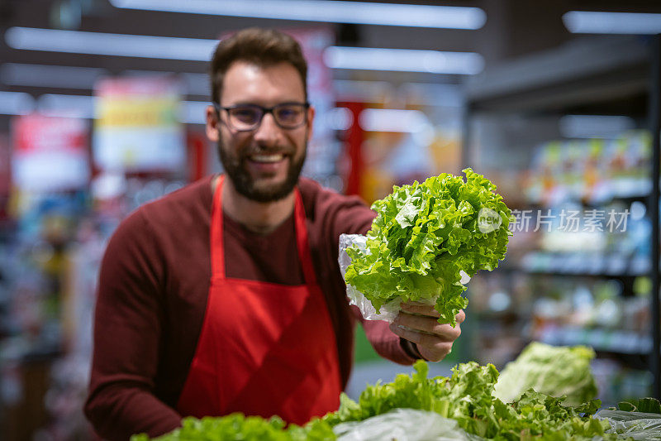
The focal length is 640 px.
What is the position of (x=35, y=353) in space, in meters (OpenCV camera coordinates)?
(-2.73, 1.23, 5.94)

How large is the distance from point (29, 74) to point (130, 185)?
28.6 ft

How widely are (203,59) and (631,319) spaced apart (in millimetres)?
10289

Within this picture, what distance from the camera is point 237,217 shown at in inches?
80.7

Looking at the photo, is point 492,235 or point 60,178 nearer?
point 492,235

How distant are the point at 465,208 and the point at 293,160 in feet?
2.59

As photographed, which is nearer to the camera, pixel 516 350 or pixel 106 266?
pixel 106 266

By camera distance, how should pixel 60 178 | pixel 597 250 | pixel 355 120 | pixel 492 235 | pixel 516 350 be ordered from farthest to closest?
pixel 355 120 > pixel 60 178 > pixel 516 350 > pixel 597 250 > pixel 492 235

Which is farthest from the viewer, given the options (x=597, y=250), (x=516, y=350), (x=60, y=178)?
(x=60, y=178)

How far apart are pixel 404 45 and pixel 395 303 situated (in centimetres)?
1054

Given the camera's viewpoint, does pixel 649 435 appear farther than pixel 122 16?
No

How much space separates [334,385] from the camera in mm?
2092

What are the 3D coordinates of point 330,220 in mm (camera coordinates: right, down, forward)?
(1, 0, 2098)

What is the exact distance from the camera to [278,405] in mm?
1947

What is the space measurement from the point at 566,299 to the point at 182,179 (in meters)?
4.21

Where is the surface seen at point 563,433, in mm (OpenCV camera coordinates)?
(426, 389, 1176)

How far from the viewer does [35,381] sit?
5.80m

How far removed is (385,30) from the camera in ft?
34.8

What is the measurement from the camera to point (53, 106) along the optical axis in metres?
16.5

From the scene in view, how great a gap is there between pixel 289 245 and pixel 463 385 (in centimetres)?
88

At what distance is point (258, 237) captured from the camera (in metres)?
2.04

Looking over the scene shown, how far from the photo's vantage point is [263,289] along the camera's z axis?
2.00 meters

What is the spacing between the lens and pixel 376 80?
13328 mm
